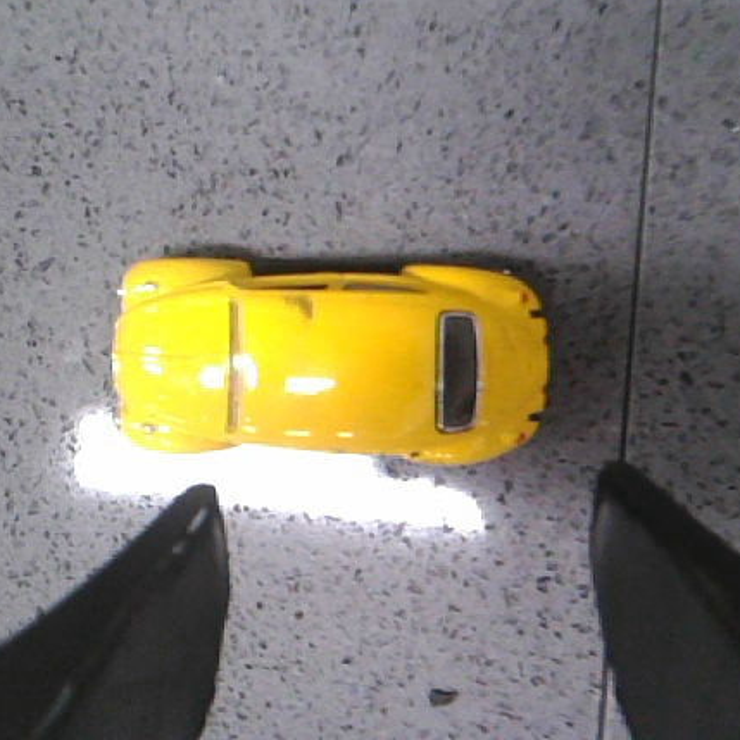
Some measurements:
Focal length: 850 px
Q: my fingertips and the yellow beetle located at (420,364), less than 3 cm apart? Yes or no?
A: no
